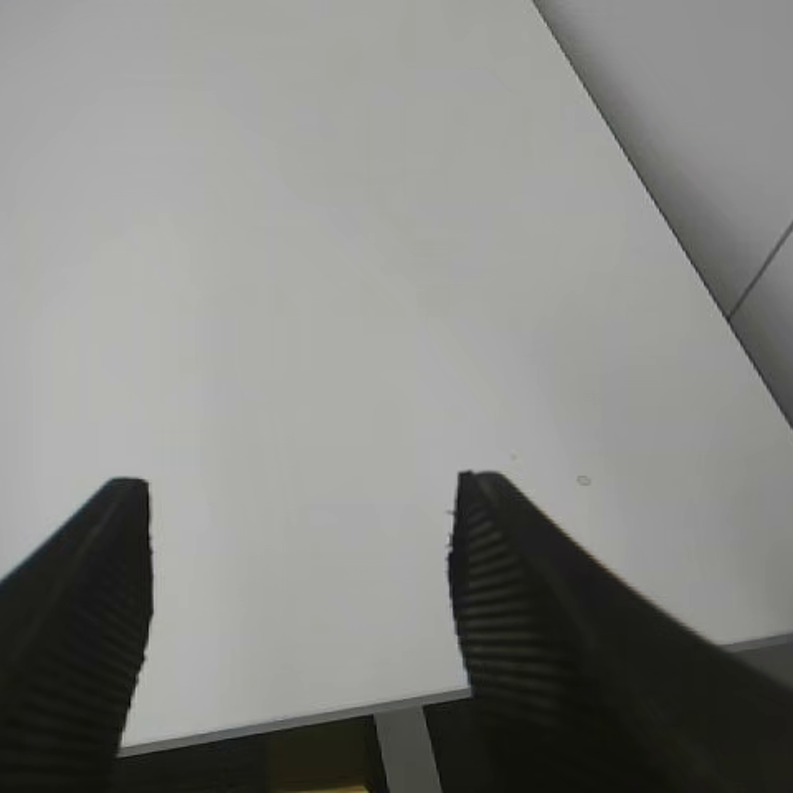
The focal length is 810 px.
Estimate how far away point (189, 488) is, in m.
0.379
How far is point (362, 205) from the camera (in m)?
0.491
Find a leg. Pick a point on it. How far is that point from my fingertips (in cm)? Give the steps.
Where the fingertips would meet: pixel (307, 535), depth ~ 12.1 cm
Leg: pixel (400, 750), depth ~ 39.3 cm
Forward = object depth - fingertip depth = 39.3 - 12.1 = 27.2 cm
Right of the fingertips ~ 4.2 cm
Down from the fingertips ~ 16.0 cm
Distance = sqrt(forward**2 + right**2 + down**2) = sqrt(27.2**2 + 4.2**2 + 16.0**2) = 31.8 cm
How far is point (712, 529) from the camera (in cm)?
37.6
